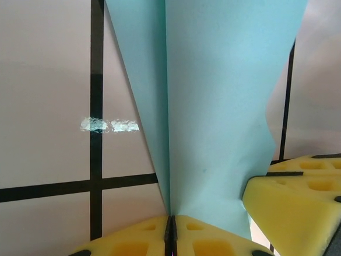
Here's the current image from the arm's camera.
For the fingers to line up with the paper plane near (215, 117), the hand should shift 0.02 m right.
According to the wrist camera, the paper plane near (215, 117) sits relative to the claw's center line at 0.04 m up.
In the pointing direction, the distance still to close between the jaws and the paper plane near (215, 117) is 0.02 m.
